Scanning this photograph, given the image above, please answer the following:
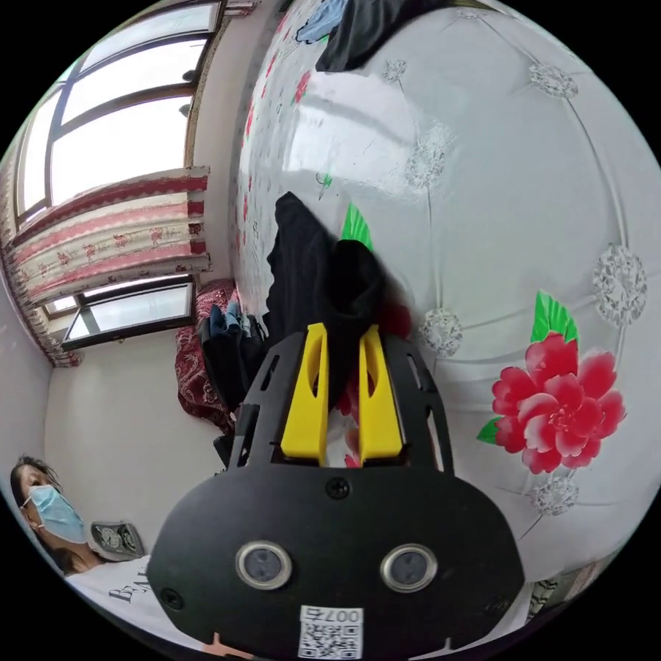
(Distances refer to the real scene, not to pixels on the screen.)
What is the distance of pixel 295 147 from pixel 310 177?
0.127 meters

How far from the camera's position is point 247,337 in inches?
32.70

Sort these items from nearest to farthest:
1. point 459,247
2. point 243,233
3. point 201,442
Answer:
point 459,247
point 243,233
point 201,442

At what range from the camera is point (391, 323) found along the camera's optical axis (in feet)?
0.606

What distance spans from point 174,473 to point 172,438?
32.5 centimetres

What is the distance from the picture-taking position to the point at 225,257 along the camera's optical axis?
6.137 ft

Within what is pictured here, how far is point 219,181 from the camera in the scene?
132.4 centimetres

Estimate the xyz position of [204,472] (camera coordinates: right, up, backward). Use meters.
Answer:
(-1.059, -1.200, -1.294)

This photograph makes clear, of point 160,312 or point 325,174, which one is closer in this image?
point 325,174

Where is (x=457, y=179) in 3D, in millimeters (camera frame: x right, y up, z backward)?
(85, 101, -99)

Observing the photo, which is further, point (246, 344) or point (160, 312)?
point (160, 312)

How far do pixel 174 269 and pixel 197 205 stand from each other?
656 mm

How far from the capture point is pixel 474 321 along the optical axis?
0.115m

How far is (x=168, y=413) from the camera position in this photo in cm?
149.9

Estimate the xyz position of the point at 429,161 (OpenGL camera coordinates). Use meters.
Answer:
(0.074, 0.125, -0.110)

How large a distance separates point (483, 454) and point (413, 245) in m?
0.170

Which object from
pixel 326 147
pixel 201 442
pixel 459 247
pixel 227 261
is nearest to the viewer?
pixel 459 247

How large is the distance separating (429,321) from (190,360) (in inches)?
73.76

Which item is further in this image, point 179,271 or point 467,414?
point 179,271

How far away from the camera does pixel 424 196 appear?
125 millimetres

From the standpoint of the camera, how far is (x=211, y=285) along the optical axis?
1955 mm

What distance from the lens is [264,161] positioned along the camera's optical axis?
0.543 metres

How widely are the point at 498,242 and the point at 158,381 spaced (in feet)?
8.266
